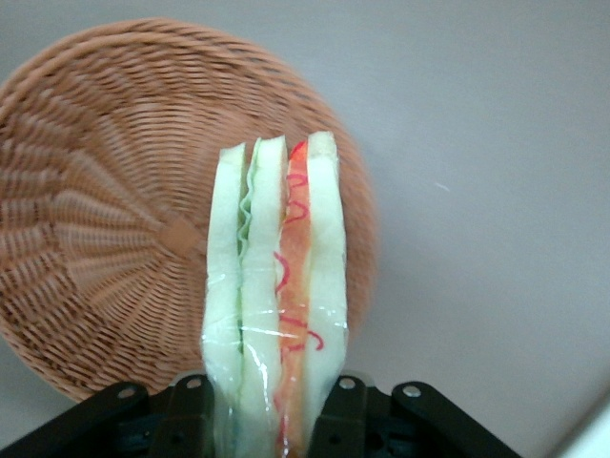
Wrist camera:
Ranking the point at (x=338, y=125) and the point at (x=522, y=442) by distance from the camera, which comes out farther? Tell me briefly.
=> The point at (x=522, y=442) is further away.
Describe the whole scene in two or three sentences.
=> A black gripper holds what looks like a toy or packaged sandwich in clear plastic wrap, with pale bread-like layers, a green frilly layer and an orange-red filling. Behind it, a round brown woven basket rests on a plain grey surface.
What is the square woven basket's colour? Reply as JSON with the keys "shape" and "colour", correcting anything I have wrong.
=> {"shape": "round, not square", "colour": "brown"}
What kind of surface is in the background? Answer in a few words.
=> A plain, light grey surface
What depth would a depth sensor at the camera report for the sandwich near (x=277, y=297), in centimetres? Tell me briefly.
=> Approximately 12.0 centimeters.
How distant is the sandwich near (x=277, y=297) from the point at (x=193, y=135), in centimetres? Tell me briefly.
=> My estimate is 20.3 centimeters.
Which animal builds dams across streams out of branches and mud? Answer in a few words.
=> The beaver
